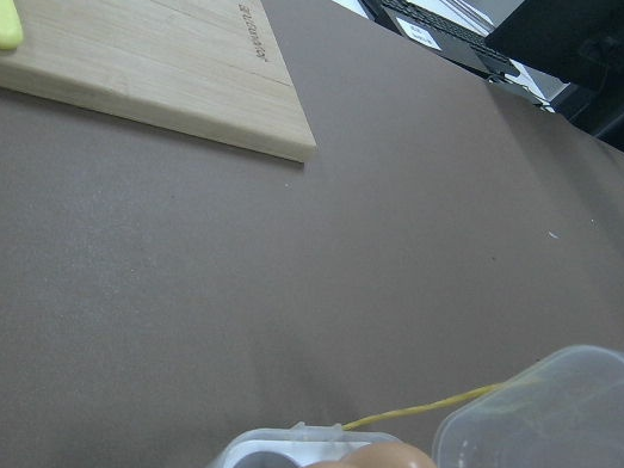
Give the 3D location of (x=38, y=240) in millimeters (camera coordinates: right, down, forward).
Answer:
(-121, 3, 241)

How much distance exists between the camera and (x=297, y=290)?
1.041ft

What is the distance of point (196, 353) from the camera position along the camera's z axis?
25.2cm

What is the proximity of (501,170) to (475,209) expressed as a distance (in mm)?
123

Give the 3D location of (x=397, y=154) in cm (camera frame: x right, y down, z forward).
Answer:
(7.5, -7.0, 49.5)

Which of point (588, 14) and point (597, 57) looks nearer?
point (588, 14)

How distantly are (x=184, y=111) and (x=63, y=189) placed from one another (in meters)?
0.094

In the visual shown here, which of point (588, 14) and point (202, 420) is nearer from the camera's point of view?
point (202, 420)

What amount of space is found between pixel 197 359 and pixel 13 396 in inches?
3.10

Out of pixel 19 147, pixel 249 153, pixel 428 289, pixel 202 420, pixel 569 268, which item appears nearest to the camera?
pixel 202 420

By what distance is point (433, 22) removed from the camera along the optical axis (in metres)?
1.102

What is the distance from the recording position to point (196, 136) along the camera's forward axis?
13.71 inches

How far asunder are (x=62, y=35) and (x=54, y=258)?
0.464ft

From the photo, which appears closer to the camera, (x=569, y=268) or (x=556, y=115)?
(x=569, y=268)

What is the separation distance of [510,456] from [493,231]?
0.314 meters

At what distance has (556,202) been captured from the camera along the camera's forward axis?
655mm

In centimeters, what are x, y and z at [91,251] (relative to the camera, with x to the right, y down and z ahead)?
(-10.2, 0.8, 25.3)

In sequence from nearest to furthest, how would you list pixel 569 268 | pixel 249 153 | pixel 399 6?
pixel 249 153, pixel 569 268, pixel 399 6

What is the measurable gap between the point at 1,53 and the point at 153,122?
8.6 cm

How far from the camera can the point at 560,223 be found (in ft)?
2.034

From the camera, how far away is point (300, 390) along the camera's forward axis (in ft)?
0.901

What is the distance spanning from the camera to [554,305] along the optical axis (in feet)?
1.615

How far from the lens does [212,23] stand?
413mm
